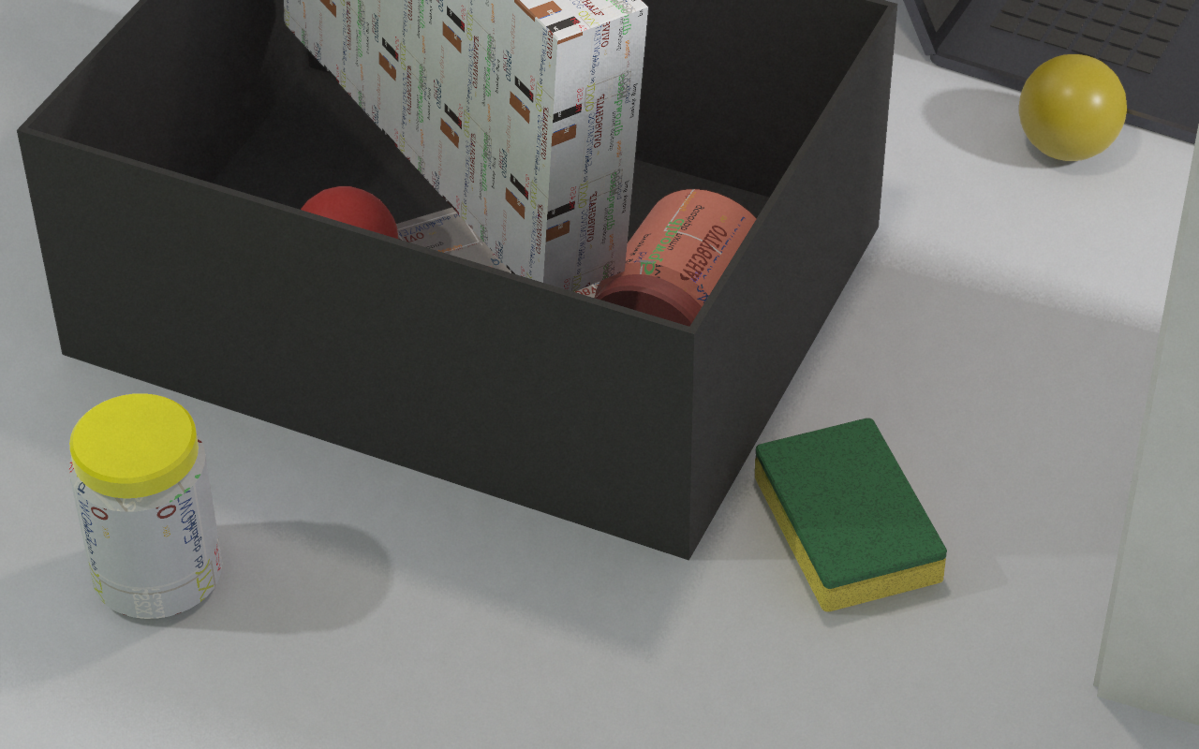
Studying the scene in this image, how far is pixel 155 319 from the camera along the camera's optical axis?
1.538 metres

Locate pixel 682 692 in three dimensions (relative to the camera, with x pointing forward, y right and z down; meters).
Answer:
(1.414, 0.043, 0.165)

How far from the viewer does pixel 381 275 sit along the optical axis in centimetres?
143.1

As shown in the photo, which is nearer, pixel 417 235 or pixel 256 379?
pixel 256 379

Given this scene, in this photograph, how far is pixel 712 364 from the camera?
1408 mm

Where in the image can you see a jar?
(144, 506)

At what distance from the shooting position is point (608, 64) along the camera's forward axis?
1.398 meters

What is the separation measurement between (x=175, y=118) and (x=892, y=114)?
0.459 m

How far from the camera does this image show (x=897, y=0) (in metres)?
1.839

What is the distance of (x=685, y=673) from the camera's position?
1.423m

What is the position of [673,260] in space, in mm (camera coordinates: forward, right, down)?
(1512, 41, -63)

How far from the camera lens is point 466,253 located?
1.638m

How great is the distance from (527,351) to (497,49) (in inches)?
6.27

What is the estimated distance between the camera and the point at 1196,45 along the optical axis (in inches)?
70.15

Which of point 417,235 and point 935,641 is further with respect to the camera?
point 417,235

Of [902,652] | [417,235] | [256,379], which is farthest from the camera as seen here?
[417,235]

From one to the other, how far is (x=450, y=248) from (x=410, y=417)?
17.4cm

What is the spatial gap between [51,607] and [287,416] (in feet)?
0.582
